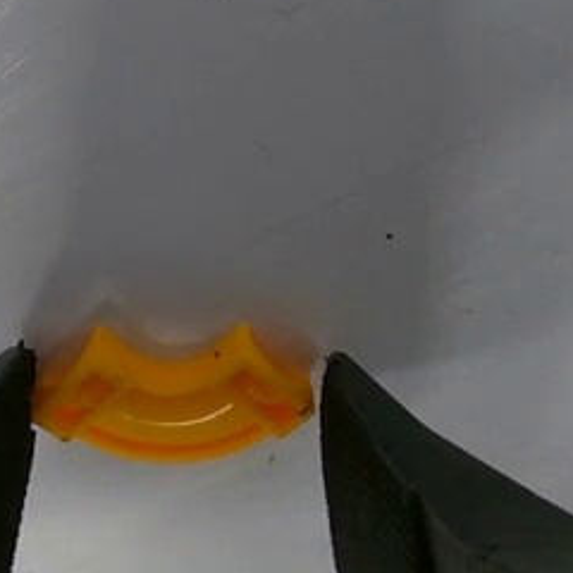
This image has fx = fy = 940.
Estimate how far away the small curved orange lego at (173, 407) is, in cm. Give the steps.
Physical span: about 1.9 cm
Edge pixels: (173, 347), (173, 461)
Apparent span = 461 - 347 = 114 px
Distance from the camera = focal length * physical span / apparent span = 940 * 1.9 / 114 = 15.7 cm
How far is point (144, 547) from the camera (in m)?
0.174
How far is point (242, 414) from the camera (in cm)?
14.9
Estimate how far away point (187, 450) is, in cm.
15.2
